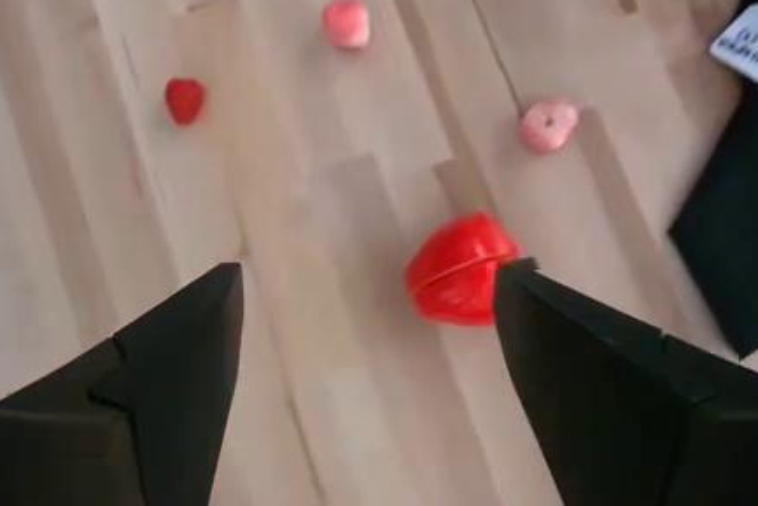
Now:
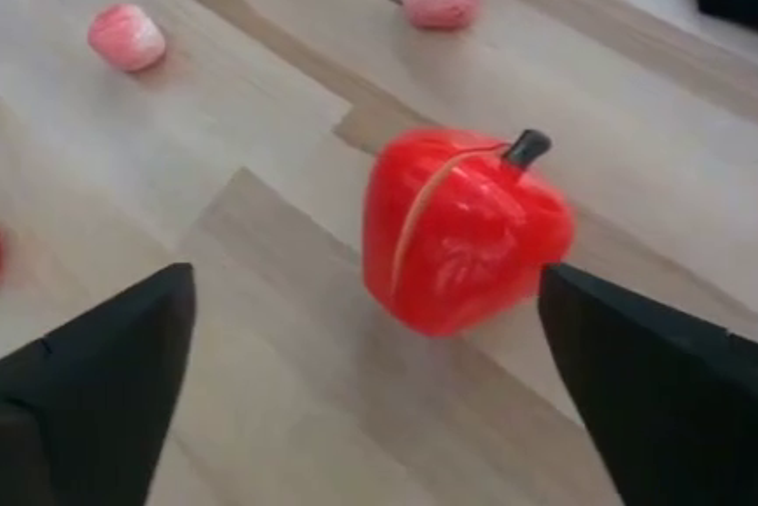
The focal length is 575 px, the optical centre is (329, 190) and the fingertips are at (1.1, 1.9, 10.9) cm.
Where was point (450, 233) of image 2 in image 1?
[465, 284]
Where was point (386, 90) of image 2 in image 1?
[477, 161]
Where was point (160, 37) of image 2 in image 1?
[367, 36]
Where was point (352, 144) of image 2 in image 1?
[440, 181]
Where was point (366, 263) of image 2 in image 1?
[412, 266]
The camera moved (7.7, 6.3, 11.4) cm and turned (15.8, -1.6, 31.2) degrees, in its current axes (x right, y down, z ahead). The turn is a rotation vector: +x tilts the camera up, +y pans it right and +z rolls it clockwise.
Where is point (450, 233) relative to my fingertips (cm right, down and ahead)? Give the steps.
Match in image 1: (465, 284)
Lens distortion: small
Corrected for the turn = (465, 284) rotated by (-15.8, 1.6, -31.2) degrees = (567, 353)
Disparity in y = 353 - 233 = 120 px
Pixels from centre = 353 - 190 = 163 px
Depth = (focal length × move down - pixels from centre × move ahead) / disparity = (575 × 6.3 - 163 × 11.4) / 120 = (3622.5 - 1858.2) / 120 = 1764.3 / 120 = 14.7 cm
Right of the camera = (x - centre x) × depth / focal length = (450 - 329) × 14.7 / 575 = 3.1 cm
Down from the camera = (y - centre y) × depth / focal length = (233 - 190) × 14.7 / 575 = 1.1 cm
From the fingertips = (right, down, depth) - fingertips = (3.1, 1.1, 14.7) - (1.1, 1.9, 10.9) = (2.0, -0.8, 3.8) cm
Between the fingers? no
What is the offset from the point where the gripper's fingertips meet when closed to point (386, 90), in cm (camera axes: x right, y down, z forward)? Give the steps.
Match in image 1: (477, 161)
Lens distortion: small
Corrected for the turn = (477, 161) rotated by (-15.8, 1.6, -31.2) degrees = (500, 235)
Disparity in y = 235 - 90 = 145 px
Pixels from centre = 235 - 190 = 45 px
Depth = (focal length × move down - pixels from centre × move ahead) / disparity = (575 × 6.3 - 45 × 11.4) / 145 = (3622.5 - 513) / 145 = 3109.5 / 145 = 21.4 cm
Right of the camera = (x - centre x) × depth / focal length = (386 - 329) × 21.4 / 575 = 2.1 cm
Down from the camera = (y - centre y) × depth / focal length = (90 - 190) × 21.4 / 575 = -3.7 cm
From the fingertips = (right, down, depth) - fingertips = (2.1, -3.7, 21.4) - (1.1, 1.9, 10.9) = (1.0, -5.6, 10.5) cm
Between the fingers? no
